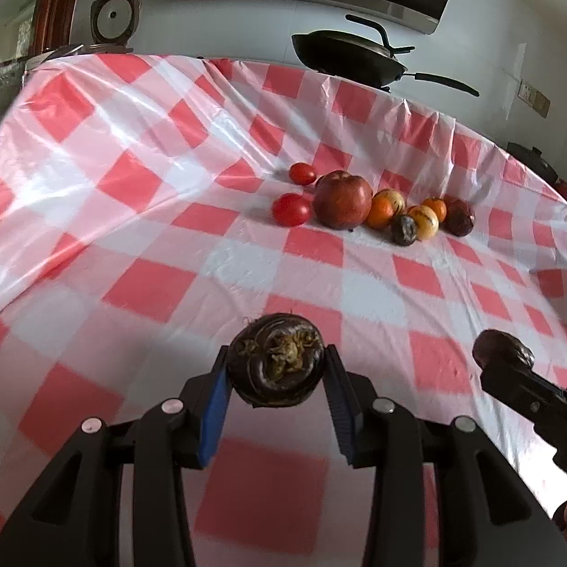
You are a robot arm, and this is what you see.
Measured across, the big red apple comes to 6.2 centimetres.
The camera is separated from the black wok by 45.9 centimetres.
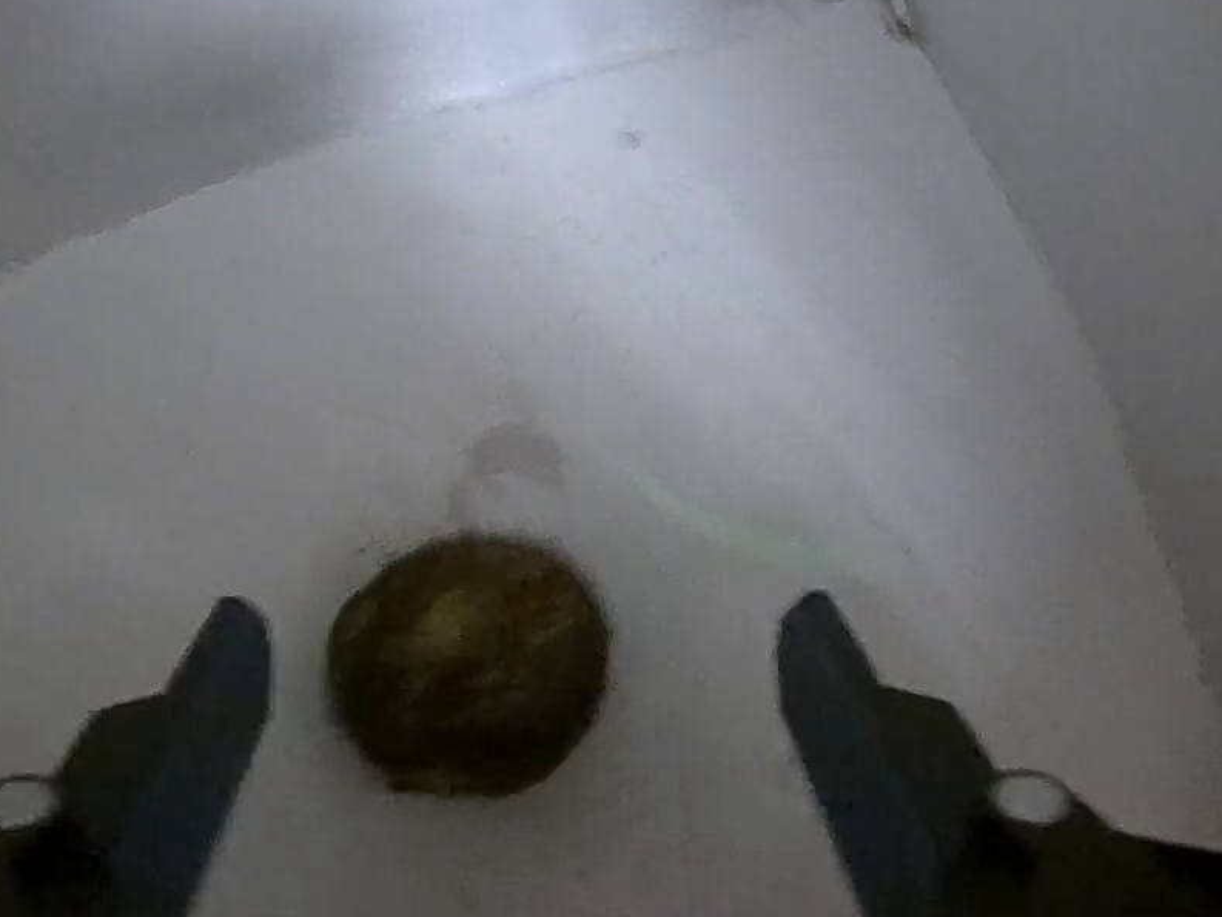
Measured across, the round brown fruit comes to 4.6 centimetres.
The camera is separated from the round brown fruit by 14.0 centimetres.
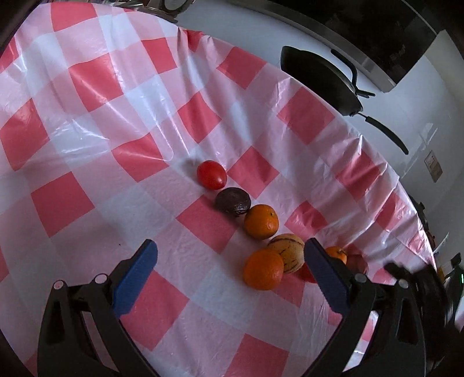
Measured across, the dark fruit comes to 4.0 centimetres.
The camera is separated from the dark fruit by 19.8 centimetres.
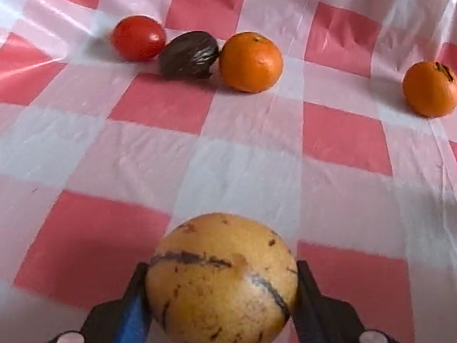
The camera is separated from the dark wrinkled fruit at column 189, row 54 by 21.9 centimetres.
